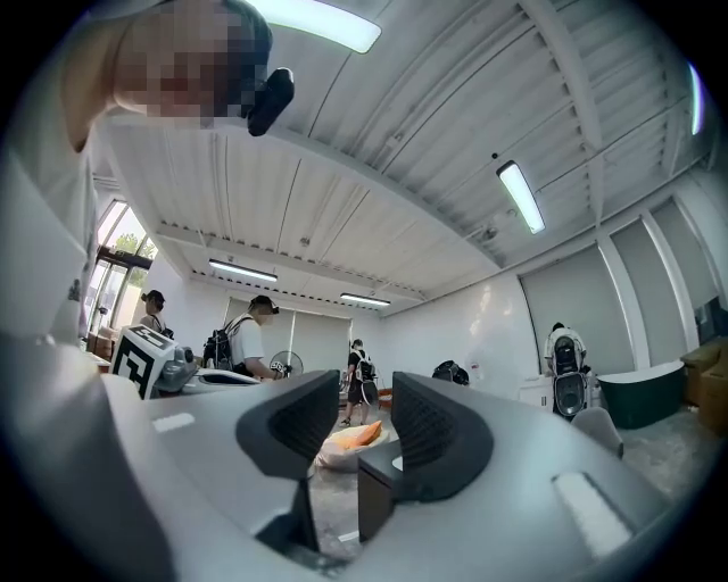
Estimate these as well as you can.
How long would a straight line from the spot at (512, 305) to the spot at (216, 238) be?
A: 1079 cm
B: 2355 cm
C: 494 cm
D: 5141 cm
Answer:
C
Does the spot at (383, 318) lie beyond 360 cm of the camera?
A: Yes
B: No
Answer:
A
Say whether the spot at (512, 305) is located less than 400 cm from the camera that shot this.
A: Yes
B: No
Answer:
A
